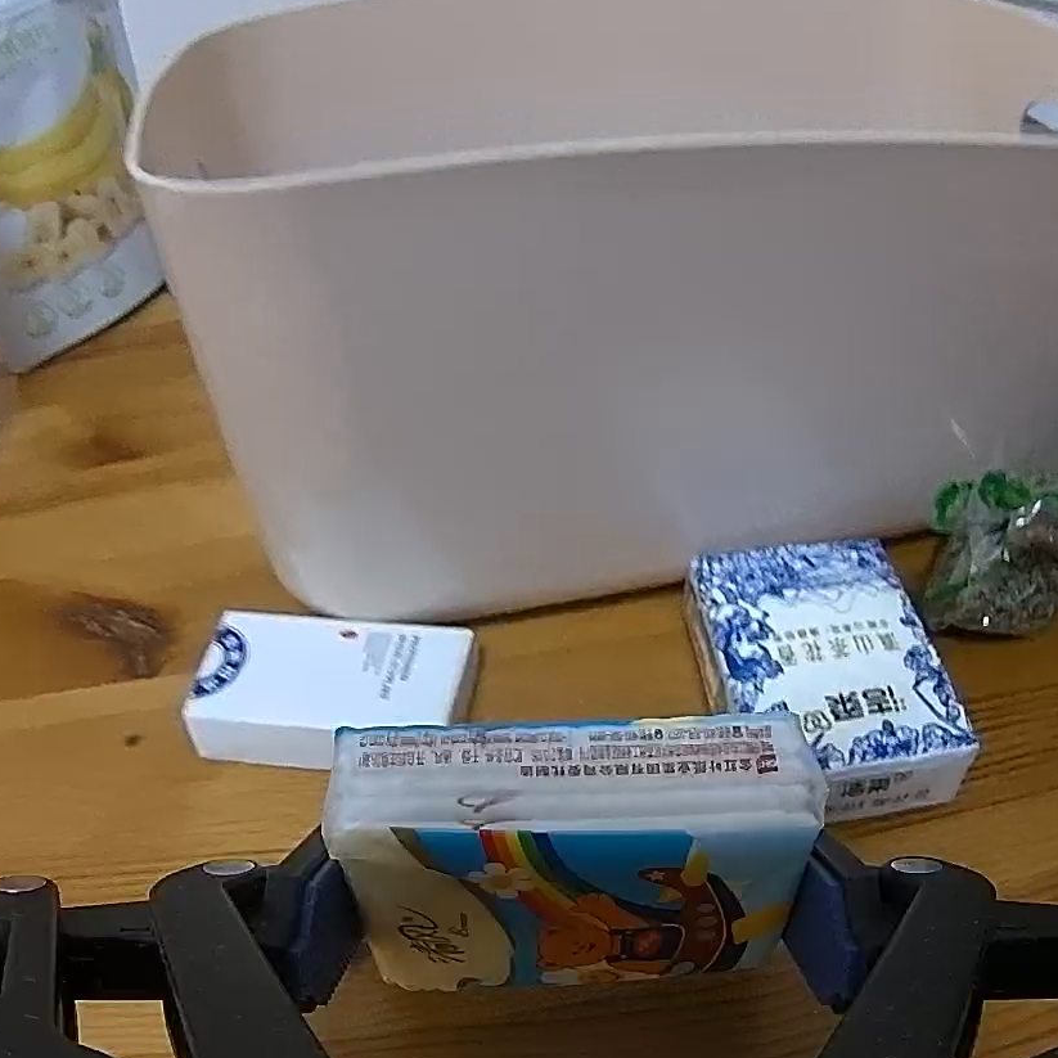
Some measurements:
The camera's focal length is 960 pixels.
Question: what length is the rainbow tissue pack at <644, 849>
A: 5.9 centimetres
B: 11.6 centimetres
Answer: A: 5.9 centimetres

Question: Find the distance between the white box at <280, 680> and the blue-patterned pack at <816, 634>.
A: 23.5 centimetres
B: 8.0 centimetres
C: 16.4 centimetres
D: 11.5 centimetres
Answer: D: 11.5 centimetres

